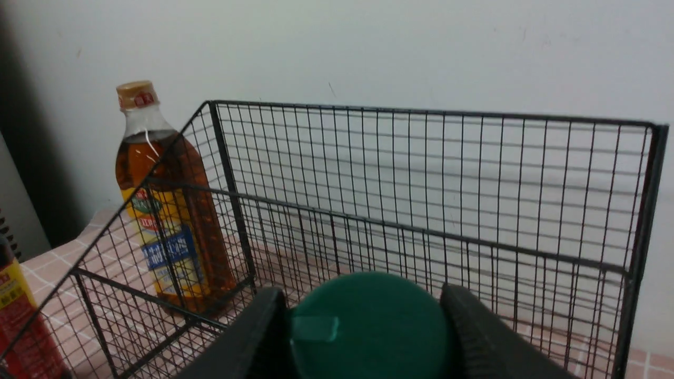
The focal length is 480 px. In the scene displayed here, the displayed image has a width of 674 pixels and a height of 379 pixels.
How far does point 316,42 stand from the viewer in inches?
19.28

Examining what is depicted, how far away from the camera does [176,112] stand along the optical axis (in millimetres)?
678

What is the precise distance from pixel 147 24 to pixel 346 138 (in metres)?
0.327

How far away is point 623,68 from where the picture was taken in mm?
347

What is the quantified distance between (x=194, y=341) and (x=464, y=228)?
312 millimetres

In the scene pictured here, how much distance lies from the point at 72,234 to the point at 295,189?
763 mm

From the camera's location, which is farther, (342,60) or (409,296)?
(342,60)

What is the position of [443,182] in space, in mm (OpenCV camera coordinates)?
(96, -15, 474)

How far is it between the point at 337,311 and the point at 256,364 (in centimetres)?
2.0

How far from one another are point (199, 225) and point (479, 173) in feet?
0.930

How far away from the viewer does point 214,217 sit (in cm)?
50.7

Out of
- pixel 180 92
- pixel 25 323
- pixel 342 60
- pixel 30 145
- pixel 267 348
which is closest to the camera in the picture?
pixel 267 348

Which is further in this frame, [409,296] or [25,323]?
[25,323]

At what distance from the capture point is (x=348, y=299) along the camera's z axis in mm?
102

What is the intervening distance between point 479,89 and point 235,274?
1.121 ft

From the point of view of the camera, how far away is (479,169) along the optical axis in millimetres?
446

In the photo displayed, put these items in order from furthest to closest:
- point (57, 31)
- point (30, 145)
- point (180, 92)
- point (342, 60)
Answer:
point (30, 145)
point (57, 31)
point (180, 92)
point (342, 60)

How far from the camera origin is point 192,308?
0.523 m

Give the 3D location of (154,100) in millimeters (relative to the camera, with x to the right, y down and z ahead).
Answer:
(-187, -95, 466)

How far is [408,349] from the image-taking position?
95 mm

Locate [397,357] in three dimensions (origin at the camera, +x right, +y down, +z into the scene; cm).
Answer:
(1.0, 3.1, 9.4)

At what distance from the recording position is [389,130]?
0.486m

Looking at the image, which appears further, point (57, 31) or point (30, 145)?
point (30, 145)
